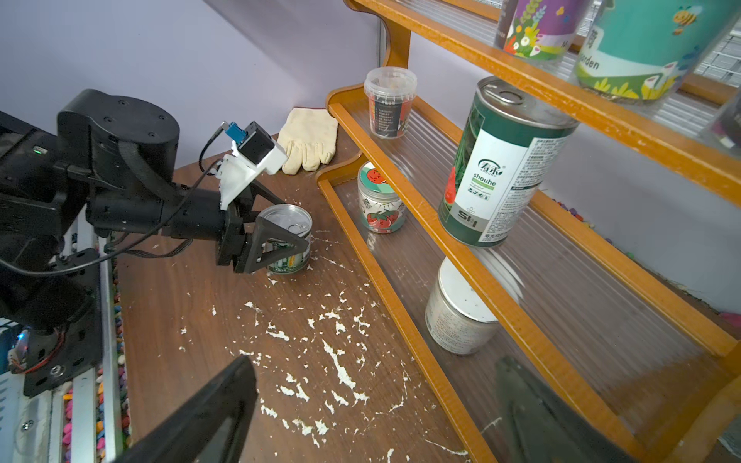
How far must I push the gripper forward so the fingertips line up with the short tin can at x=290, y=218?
27.3 centimetres
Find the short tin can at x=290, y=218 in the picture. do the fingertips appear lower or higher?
lower
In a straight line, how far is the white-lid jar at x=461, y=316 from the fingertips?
19.3 centimetres
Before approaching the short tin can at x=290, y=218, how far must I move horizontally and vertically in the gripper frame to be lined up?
left: 12.1 centimetres, down: 7.0 centimetres
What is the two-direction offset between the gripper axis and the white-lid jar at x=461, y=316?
right: 8.8 centimetres, down: 10.6 centimetres
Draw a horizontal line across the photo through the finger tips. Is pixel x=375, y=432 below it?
yes
